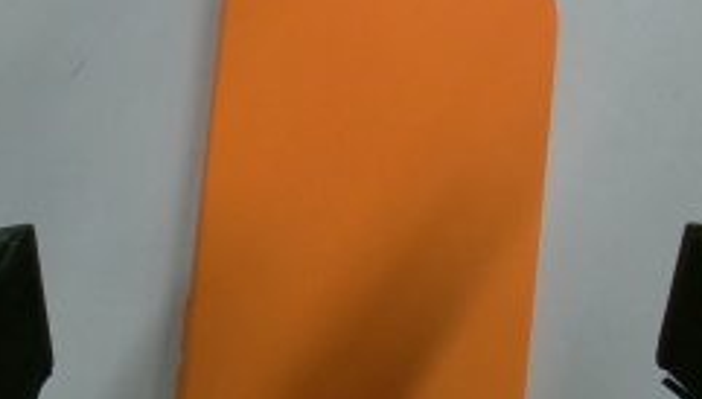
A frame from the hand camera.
Q: How far away from the viewer does the spot at (499,348) sit? Report lengths in centimeters. A rough figure will do.
A: 14 cm
Q: Tell me the distance between the camera and the spot at (284,91). Report lengths in centimeters. A rough figure will do.
A: 13 cm
Q: please estimate depth for the spot at (56,91)
Report lengths in centimeters. A rough figure will do.
A: 13 cm
Q: Estimate the distance between the camera and the spot at (155,356). Report lengths in centimeters. A rough figure will do.
A: 13 cm
Q: Please give distance of the spot at (499,348) from the spot at (284,91). Report lengths in centimeters. A rough figure will do.
A: 7 cm
Q: What's the distance to the spot at (508,304) from the camera position? Report lengths in centimeters. A rough figure will do.
A: 14 cm
Q: The spot at (351,394) — depth? Report lengths in centimeters. A rough figure will do.
A: 13 cm
